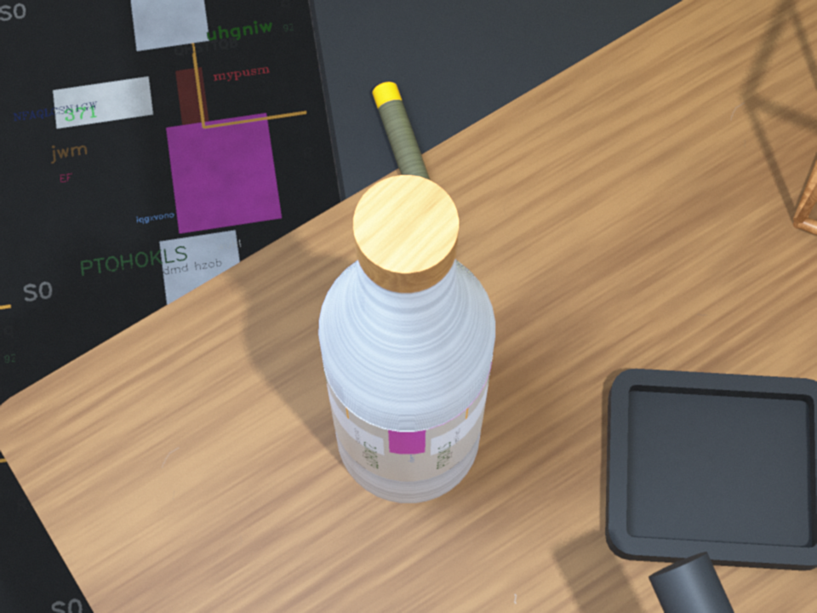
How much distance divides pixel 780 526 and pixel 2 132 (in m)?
1.285

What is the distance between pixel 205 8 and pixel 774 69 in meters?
1.173

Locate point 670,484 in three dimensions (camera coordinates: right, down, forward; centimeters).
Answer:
(10.8, 7.4, 66.4)

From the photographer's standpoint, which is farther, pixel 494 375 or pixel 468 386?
pixel 494 375

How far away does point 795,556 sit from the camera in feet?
2.116

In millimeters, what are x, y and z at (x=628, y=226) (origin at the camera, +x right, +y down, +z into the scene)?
(97, -35, 706)

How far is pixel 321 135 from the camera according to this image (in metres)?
1.759

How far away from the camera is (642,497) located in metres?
0.663

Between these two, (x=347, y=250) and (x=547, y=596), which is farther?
(x=347, y=250)

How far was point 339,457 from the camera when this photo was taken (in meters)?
0.672

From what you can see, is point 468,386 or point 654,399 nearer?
point 468,386

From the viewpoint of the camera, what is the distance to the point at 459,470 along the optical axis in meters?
0.645

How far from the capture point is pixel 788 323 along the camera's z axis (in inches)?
27.20

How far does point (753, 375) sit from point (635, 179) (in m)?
0.105

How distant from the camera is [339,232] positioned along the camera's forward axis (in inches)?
27.78

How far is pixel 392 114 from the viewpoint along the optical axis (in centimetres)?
71.2

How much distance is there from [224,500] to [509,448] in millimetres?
121
